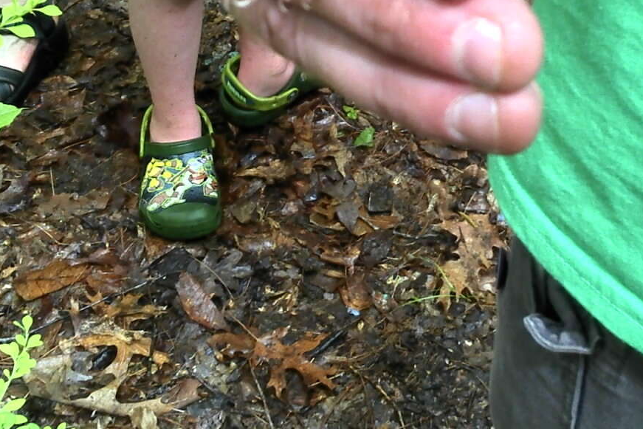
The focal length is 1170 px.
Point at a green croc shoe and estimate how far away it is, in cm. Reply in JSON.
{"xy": [179, 184], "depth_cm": 136.9}
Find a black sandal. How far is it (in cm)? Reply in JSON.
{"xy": [6, 75], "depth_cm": 149.7}
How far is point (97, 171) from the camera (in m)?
1.466
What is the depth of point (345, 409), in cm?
121.4
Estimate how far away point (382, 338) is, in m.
1.287
